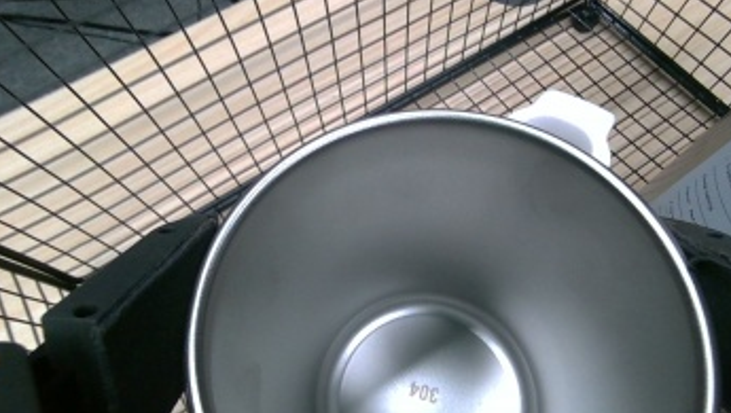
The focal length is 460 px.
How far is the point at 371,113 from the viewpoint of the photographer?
25.1 cm

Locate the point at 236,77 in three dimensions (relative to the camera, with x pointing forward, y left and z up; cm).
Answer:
(27.1, 7.4, 7.5)

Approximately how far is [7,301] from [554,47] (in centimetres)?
31.1

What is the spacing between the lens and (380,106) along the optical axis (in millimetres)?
250

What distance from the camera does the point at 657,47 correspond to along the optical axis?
0.256 meters

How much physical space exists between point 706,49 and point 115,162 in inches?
13.28

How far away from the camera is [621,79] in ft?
0.827

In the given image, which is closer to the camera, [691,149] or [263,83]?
[691,149]

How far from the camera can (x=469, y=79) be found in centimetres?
25.6

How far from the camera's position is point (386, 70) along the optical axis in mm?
263

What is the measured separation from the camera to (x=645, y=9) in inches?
10.70

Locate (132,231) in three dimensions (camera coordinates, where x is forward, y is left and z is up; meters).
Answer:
(0.233, 0.115, -0.013)

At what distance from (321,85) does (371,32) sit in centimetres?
4.9

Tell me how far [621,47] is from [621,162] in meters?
0.079

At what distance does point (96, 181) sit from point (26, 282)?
0.058 m

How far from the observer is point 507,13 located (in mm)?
278

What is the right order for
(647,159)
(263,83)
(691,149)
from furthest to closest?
(263,83)
(647,159)
(691,149)

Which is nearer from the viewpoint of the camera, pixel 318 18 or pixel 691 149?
pixel 691 149

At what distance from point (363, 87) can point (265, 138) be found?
0.059m

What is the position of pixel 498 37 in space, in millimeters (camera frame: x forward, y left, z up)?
(260, -77, 97)

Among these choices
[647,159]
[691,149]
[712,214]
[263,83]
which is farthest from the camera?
[263,83]

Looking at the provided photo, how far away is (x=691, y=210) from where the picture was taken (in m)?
0.145
